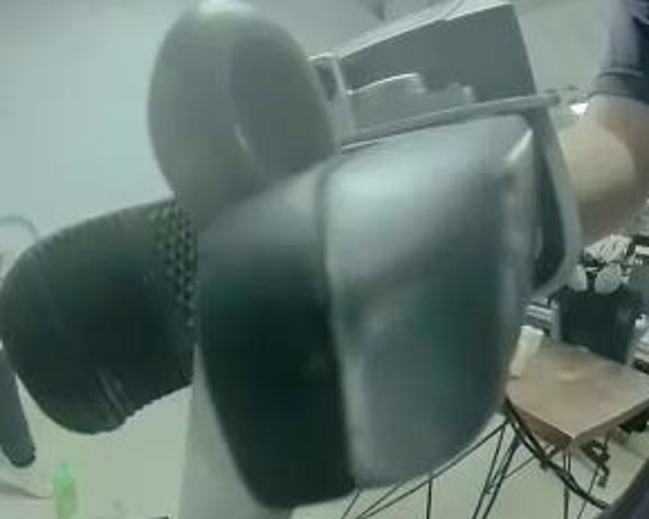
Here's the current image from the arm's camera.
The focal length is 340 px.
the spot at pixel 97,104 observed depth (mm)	1494
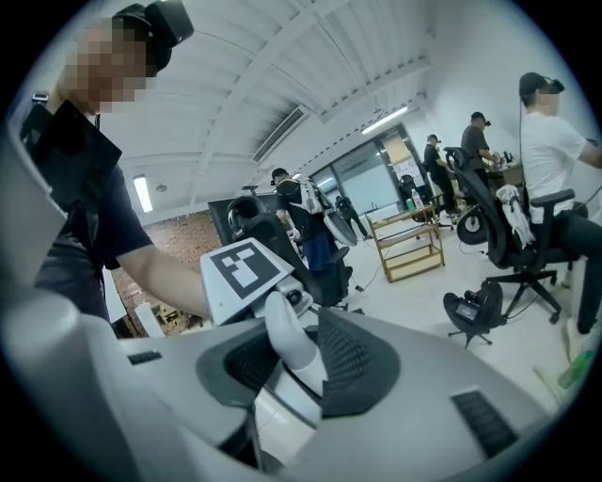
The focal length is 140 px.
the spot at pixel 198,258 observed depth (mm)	3197
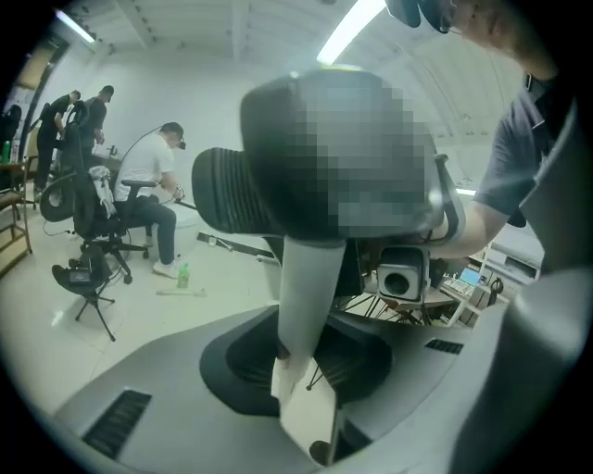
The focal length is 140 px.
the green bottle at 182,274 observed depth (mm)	872
